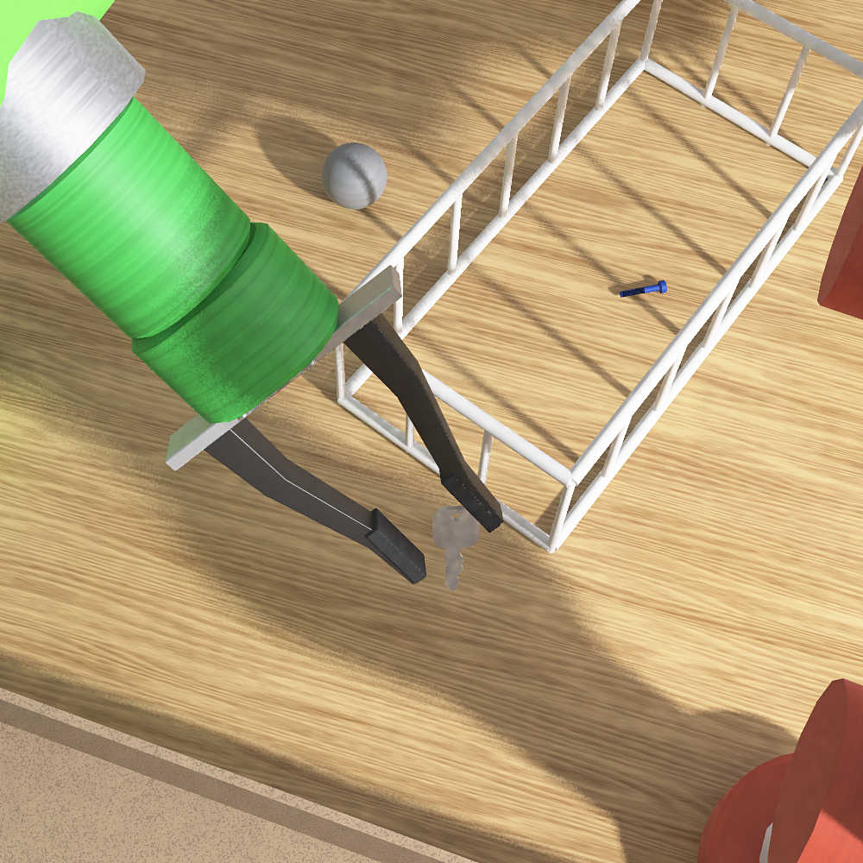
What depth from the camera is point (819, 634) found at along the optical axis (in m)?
0.73

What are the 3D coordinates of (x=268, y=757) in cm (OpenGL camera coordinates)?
(-8.3, -16.6, -69.5)

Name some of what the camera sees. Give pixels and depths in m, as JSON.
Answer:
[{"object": "ball", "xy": [354, 175], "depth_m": 0.807}]

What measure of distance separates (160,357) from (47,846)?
0.30 meters

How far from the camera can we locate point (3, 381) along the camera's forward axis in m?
0.78

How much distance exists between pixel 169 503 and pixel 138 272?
0.30 m

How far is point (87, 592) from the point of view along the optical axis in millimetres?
730

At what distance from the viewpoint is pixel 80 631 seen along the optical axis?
72.1 cm

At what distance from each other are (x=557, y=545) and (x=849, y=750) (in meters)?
0.26

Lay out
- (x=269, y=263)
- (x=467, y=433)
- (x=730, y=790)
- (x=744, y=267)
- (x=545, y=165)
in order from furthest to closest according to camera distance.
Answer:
(x=545, y=165) > (x=467, y=433) > (x=744, y=267) > (x=730, y=790) > (x=269, y=263)

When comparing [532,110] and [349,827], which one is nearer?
[349,827]

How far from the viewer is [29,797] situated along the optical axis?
68.0cm

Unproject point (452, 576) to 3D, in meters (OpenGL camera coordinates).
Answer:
(0.009, -0.062, -0.587)

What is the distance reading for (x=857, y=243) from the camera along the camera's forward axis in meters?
0.54

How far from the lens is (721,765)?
700mm

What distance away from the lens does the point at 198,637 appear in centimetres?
72.1

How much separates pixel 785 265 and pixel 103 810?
1.641 feet

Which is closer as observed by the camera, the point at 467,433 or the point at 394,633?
the point at 394,633
